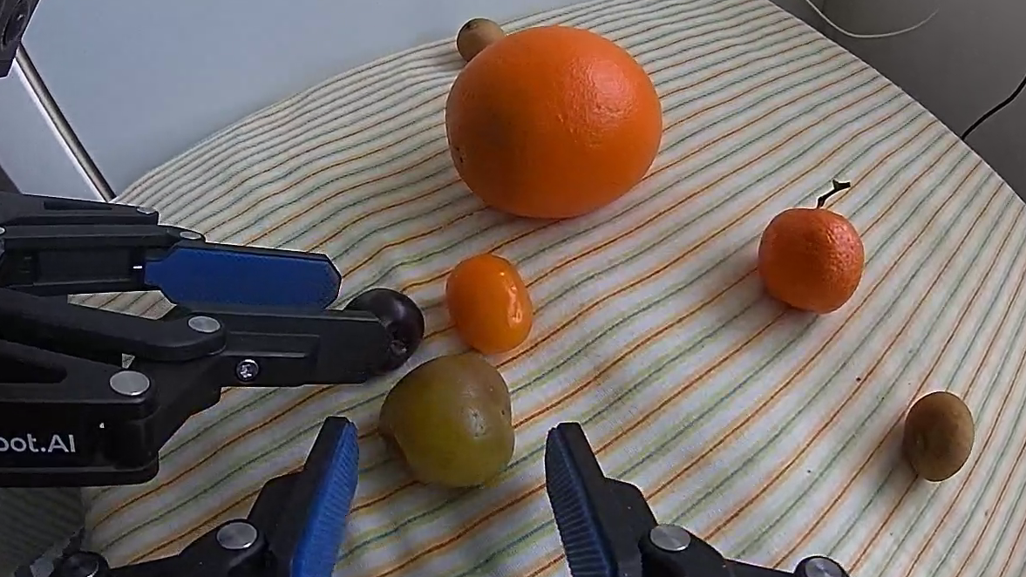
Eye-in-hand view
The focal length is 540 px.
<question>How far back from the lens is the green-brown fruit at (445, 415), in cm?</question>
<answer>11.7 centimetres</answer>
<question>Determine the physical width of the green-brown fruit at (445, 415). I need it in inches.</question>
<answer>1.2 inches</answer>
